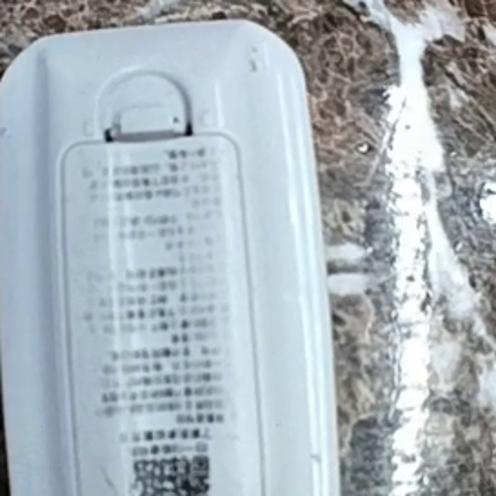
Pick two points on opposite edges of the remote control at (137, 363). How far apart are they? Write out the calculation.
True span ≈ 4.5 cm
Edge pixels: (2, 370), (331, 353)
Span in the image = √((331 - 2)² + (370 - 353)²) = 329 px
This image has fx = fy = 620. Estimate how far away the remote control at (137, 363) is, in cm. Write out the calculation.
Depth = focal length · true span / span in the image = 620 · 4.5 / 329 = 8.5 cm
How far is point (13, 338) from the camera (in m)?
0.082
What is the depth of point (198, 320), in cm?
8.1
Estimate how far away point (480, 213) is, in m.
0.105
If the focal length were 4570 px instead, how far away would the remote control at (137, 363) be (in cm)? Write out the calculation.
Depth = focal length · true span / span in the image = 4570 · 4.5 / 329 = 62.5 cm
